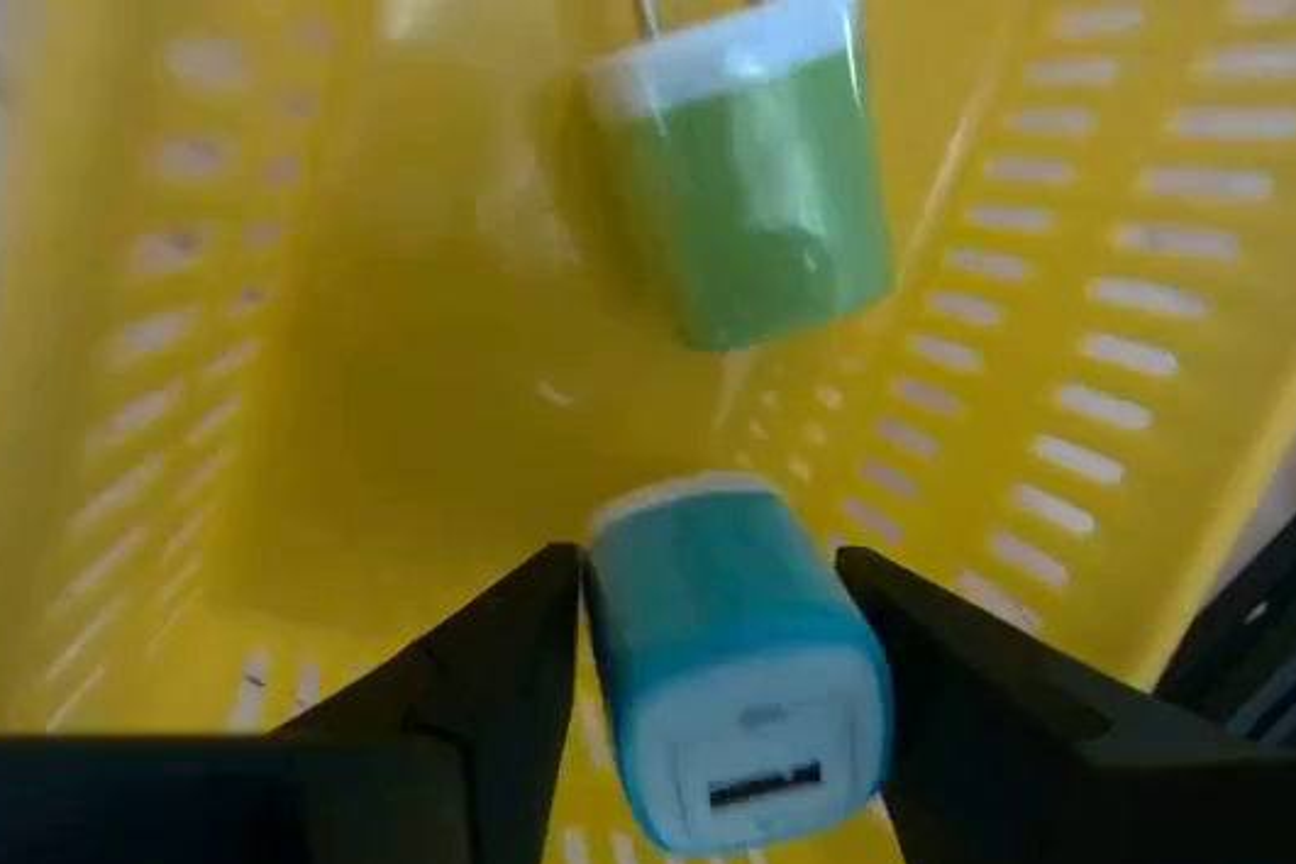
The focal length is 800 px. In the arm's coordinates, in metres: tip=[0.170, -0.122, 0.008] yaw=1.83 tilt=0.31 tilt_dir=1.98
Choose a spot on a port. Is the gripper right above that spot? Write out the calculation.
Port: at (738, 792)
Where the gripper would land: (710, 577)
Error right in the picture ≈ -0.011 m (measured in the arm's xy plane; from this camera angle, the point appears right of the landing spot)
Error up in the picture ≈ -0.006 m
Picture right, in the arm's axes = (cos(yaw), sin(yaw)) = (cos(1.83), sin(1.83)) = (-0.256, 0.967)
Picture up, in the arm's axes = (-sin(yaw), cos(yaw)) = (-0.967, -0.256)
Move = error right × picture right + error up × picture up = -0.011 × (-0.256, 0.967) + (-0.006) × (-0.967, -0.256) = (0.009, -0.009) m
Target = tip + move = (0.170, -0.122) + (0.009, -0.009) = (0.179, -0.131) m
Distance to move = √(0.009² + (-0.009)²) = 0.013 m
Lined up (within 0.02 m)? 0.013 < 0.02, so yes
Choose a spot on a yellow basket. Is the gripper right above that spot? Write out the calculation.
Yellow basket: at (335, 369)
Where the gripper would land: (710, 577)
Error right in the picture ≈ -0.047 m
Error up in the picture ≈ 0.028 m
Picture right, in the arm's axes = (cos(yaw), sin(yaw)) = (cos(1.83), sin(1.83)) = (-0.256, 0.967)
Picture up, in the arm's axes = (-sin(yaw), cos(yaw)) = (-0.967, -0.256)
Move = error right × picture right + error up × picture up = -0.047 × (-0.256, 0.967) + 0.028 × (-0.967, -0.256) = (-0.015, -0.053) m
Target = tip + move = (0.170, -0.122) + (-0.015, -0.053) = (0.155, -0.175) m
Distance to move = √((-0.015)² + (-0.053)²) = 0.055 m
Lined up (within 0.02 m)? 0.055 ≥ 0.02, so no
